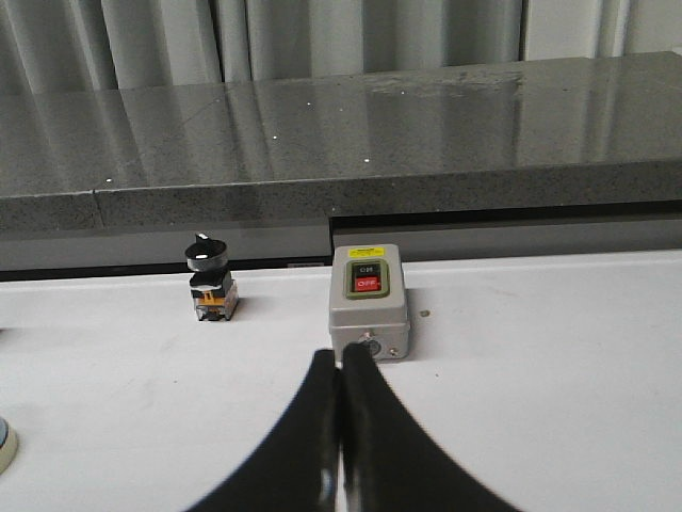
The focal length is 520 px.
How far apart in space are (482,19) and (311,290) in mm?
761

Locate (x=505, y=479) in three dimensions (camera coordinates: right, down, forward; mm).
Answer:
(95, 133, 298)

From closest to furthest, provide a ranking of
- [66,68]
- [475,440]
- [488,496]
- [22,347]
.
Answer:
[488,496] → [475,440] → [22,347] → [66,68]

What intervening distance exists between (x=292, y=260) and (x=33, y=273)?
276 mm

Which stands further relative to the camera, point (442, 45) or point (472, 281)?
point (442, 45)

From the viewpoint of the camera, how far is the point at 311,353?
0.412 m

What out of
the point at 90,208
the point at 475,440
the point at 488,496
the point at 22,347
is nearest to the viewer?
the point at 488,496

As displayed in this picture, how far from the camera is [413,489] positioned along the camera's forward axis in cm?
6.4

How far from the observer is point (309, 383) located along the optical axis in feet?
0.311

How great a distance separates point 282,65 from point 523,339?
2.717 ft

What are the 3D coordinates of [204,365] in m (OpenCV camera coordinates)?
(-0.104, 0.094, 0.409)

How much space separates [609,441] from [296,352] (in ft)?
0.722

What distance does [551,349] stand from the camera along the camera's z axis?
0.393 m

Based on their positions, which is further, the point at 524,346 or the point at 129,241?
the point at 129,241

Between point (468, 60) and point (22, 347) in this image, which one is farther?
point (468, 60)

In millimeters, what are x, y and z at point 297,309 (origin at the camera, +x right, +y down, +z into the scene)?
(-36, 59, 469)

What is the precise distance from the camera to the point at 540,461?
30.7cm

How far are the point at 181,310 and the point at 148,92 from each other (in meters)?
0.656

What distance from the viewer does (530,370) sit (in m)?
0.375

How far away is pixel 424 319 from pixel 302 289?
124 millimetres

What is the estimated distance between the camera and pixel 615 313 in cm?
42.8

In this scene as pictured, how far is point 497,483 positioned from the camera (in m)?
0.296

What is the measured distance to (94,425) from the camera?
1.185 ft
